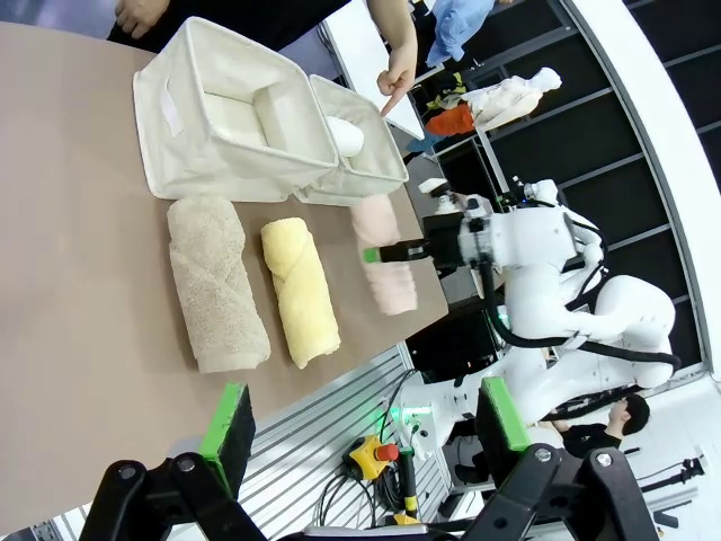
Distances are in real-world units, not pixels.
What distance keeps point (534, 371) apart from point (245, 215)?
0.683m

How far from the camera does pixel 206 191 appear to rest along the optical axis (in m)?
0.536

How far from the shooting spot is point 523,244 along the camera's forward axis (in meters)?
0.593

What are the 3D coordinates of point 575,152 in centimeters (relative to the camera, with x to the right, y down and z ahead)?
(235.0, -135.3, 389.5)

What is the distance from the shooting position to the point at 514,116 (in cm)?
283.8

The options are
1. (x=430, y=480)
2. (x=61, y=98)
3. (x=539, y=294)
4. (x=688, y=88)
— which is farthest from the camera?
(x=688, y=88)

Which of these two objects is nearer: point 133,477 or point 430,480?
point 133,477

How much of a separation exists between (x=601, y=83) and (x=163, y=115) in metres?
4.658

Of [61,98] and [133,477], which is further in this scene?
[61,98]

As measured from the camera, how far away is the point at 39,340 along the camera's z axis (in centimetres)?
30.5

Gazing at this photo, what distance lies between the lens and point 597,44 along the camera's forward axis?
3.445 metres

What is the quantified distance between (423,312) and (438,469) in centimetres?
50.7

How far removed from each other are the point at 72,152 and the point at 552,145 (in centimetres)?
458.0

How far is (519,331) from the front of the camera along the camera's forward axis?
2.010 ft

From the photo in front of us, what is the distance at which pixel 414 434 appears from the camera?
39.90 inches

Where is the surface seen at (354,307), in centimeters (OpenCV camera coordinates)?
(-1.0, 5.8, 78.8)

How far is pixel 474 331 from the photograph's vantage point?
1953 mm

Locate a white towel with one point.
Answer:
(344, 136)
